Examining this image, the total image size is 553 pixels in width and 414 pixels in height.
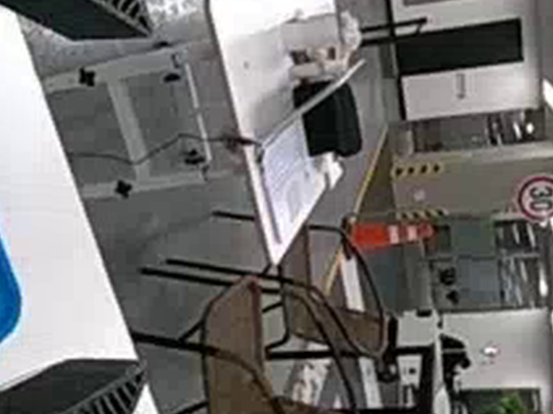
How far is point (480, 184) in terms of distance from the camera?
8.010m

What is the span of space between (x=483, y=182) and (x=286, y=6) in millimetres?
7079

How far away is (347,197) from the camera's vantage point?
5774 mm

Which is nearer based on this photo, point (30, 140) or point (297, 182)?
point (30, 140)

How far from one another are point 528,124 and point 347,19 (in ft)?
30.229

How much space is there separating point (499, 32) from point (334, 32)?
28.058ft

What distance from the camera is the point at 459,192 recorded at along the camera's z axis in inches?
319.95

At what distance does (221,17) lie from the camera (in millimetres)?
1158

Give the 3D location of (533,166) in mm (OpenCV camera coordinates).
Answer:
(3694, -585, 7715)

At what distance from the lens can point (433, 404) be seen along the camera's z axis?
1.997 metres

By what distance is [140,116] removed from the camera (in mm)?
2144

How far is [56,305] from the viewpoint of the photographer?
56.6 centimetres

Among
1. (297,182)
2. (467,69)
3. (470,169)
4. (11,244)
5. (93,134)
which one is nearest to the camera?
(11,244)

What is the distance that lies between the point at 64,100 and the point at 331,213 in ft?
11.661

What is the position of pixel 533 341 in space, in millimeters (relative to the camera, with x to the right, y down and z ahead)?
(4603, 2431, 9636)

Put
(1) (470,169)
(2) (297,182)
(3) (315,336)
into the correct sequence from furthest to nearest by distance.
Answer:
1. (1) (470,169)
2. (3) (315,336)
3. (2) (297,182)

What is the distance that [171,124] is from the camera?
7.710 feet

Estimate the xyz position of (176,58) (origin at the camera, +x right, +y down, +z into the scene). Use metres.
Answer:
(-0.212, -0.327, 1.285)

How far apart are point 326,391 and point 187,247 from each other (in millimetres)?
2254

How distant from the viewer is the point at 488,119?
970.3 cm

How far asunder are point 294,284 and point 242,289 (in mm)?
327

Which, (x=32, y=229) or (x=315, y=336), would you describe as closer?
(x=32, y=229)

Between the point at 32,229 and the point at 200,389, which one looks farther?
the point at 200,389
